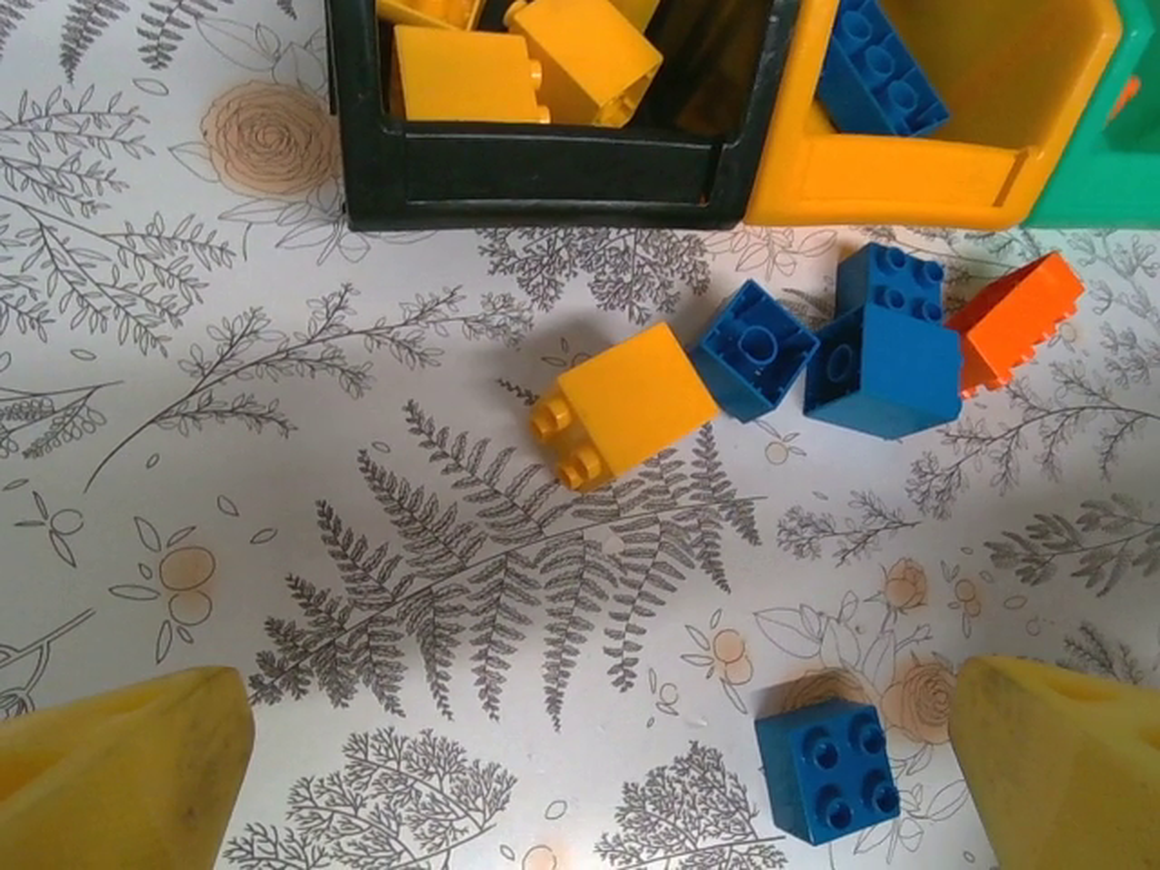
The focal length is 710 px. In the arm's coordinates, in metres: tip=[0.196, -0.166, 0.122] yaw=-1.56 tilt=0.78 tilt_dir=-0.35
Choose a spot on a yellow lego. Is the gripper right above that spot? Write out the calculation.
Yellow lego: at (617, 408)
Spot straight below the gripper: (467, 663)
Error right in the image ≈ 0.034 m
Error up in the image ≈ 0.067 m
Image right, in the arm's axes = (cos(yaw), sin(yaw)) = (cos(-1.56), sin(-1.56)) = (0.011, -1.000)
Image up, in the arm's axes = (-sin(yaw), cos(yaw)) = (1.000, 0.011)
Move = error right × image right + error up × image up = 0.034 × (0.011, -1.000) + 0.067 × (1.000, 0.011) = (0.067, -0.033) m
Goal = tip + move = (0.196, -0.166) + (0.067, -0.033) = (0.263, -0.199) m
Distance to move = √(0.067² + (-0.033)²) = 0.075 m
Lined up (within 0.02 m)? 0.075 ≥ 0.02, so no
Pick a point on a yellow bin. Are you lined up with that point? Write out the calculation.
Yellow bin: at (907, 182)
Spot straight below the gripper: (467, 663)
Error right in the image ≈ 0.136 m
Error up in the image ≈ 0.151 m
Image right, in the arm's axes = (cos(yaw), sin(yaw)) = (cos(-1.56), sin(-1.56)) = (0.011, -1.000)
Image up, in the arm's axes = (-sin(yaw), cos(yaw)) = (1.000, 0.011)
Move = error right × image right + error up × image up = 0.136 × (0.011, -1.000) + 0.151 × (1.000, 0.011) = (0.152, -0.134) m
Goal = tip + move = (0.196, -0.166) + (0.152, -0.134) = (0.348, -0.300) m
Distance to move = √(0.152² + (-0.134)²) = 0.203 m
Lined up (within 0.02 m)? 0.203 ≥ 0.02, so no
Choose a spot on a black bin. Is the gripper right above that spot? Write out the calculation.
Black bin: at (544, 182)
Spot straight below the gripper: (467, 663)
Error right in the image ≈ 0.010 m
Error up in the image ≈ 0.127 m
Image right, in the arm's axes = (cos(yaw), sin(yaw)) = (cos(-1.56), sin(-1.56)) = (0.011, -1.000)
Image up, in the arm's axes = (-sin(yaw), cos(yaw)) = (1.000, 0.011)
Move = error right × image right + error up × image up = 0.010 × (0.011, -1.000) + 0.127 × (1.000, 0.011) = (0.127, -0.009) m
Goal = tip + move = (0.196, -0.166) + (0.127, -0.009) = (0.323, -0.175) m
Distance to move = √(0.127² + (-0.009)²) = 0.127 m
Lined up (within 0.02 m)? 0.127 ≥ 0.02, so no
